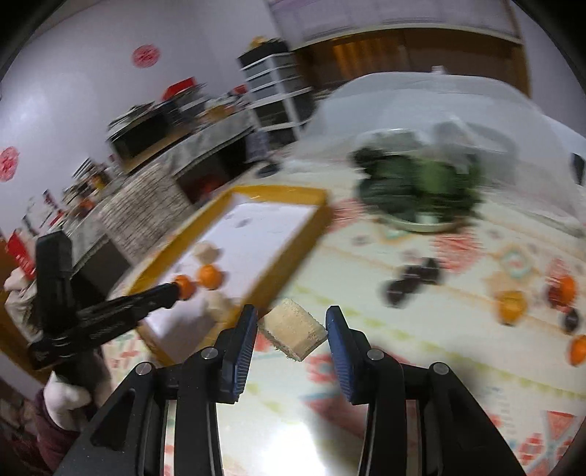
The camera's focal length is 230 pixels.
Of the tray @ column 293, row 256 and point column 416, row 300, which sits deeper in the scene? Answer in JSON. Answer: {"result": "tray @ column 293, row 256"}
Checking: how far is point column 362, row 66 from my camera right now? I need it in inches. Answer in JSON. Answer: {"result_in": 41.5}
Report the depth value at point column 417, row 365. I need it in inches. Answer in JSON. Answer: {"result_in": 6.2}
